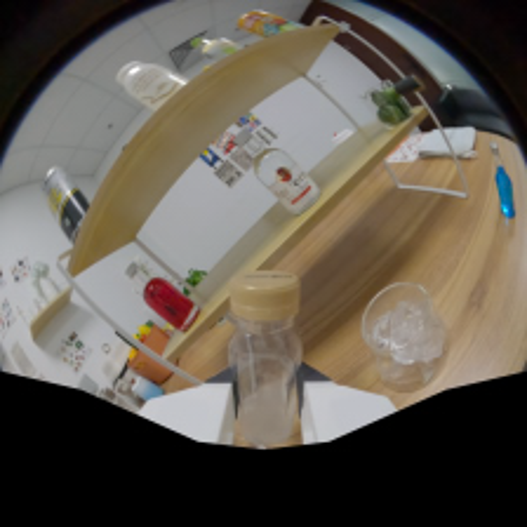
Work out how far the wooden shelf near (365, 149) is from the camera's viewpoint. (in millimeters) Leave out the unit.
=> 183
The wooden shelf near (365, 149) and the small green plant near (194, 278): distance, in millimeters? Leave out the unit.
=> 1370
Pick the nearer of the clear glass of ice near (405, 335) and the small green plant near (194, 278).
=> clear glass of ice
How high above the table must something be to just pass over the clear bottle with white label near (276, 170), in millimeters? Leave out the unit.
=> 224
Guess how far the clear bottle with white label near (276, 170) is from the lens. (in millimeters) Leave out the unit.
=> 169
